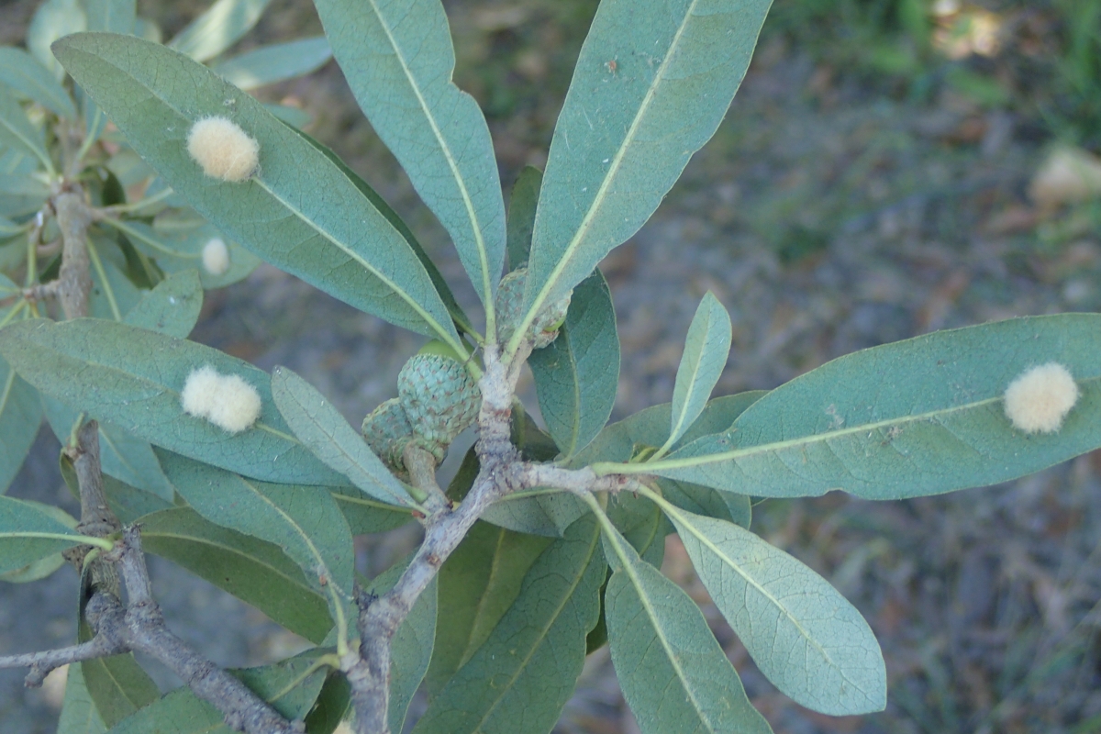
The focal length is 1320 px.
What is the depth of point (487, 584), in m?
0.235
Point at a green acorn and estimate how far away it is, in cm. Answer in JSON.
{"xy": [437, 396], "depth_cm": 21.3}
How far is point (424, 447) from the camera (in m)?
0.217
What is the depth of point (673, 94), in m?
0.208
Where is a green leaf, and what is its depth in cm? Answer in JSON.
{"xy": [276, 194], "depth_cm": 21.1}
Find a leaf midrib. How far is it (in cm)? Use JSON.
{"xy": [303, 218], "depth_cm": 21.2}
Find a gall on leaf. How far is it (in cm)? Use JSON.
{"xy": [220, 398], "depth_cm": 20.3}
